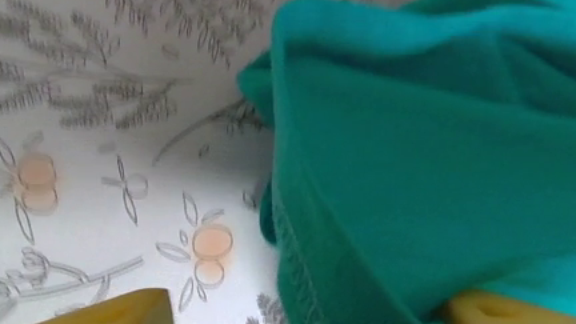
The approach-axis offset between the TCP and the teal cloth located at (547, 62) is 9.3 cm.
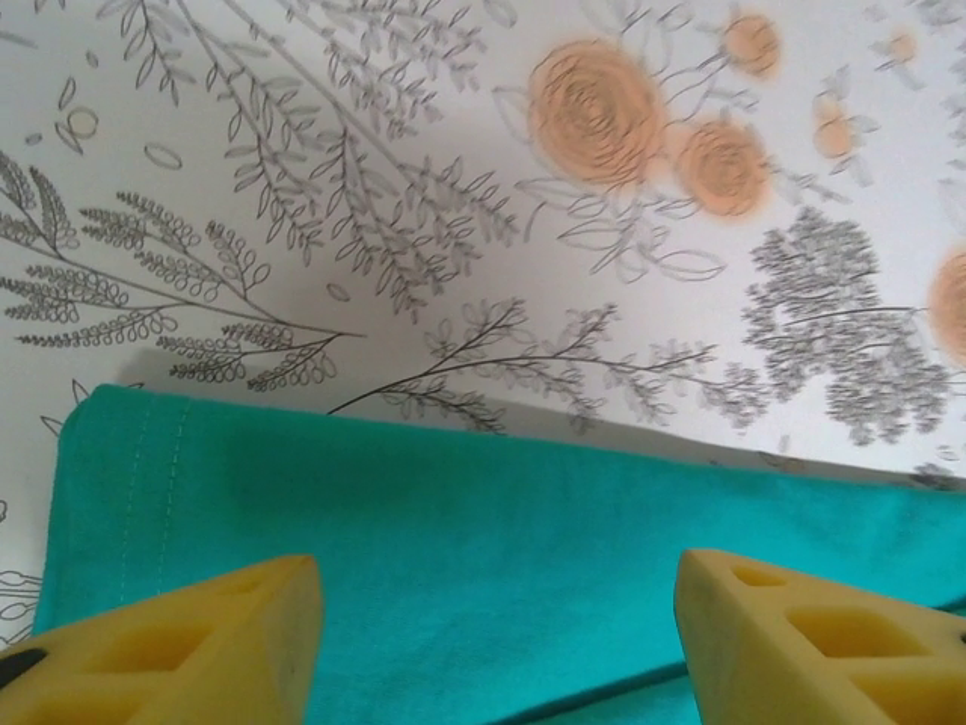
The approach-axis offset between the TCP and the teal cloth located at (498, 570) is 3.4 cm.
